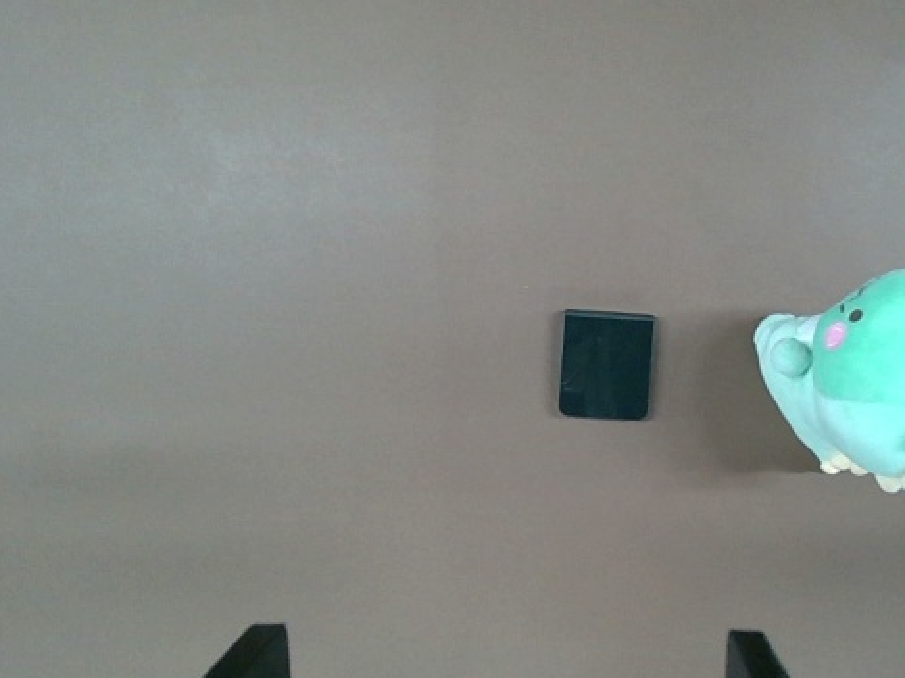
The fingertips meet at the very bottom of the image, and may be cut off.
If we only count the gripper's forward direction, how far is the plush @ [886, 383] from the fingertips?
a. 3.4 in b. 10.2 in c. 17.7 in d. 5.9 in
b. 10.2 in
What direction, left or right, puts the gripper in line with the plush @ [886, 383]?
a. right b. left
a. right
